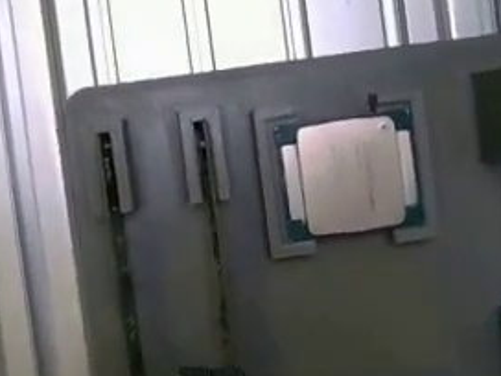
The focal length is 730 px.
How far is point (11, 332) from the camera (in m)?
0.302
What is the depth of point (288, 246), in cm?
27.7
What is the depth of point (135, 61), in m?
0.298
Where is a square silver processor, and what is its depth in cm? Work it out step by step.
Position in the image: (350, 168)
Edge pixels: (342, 119), (360, 230)
Size in pixels = sqrt((360 - 342)^2 + (230 - 119)^2) = 112 px
Physical size ≈ 4.3 cm
Distance = focal length * physical size / size in pixels = 730 * 4.3 / 112 = 28.0 cm
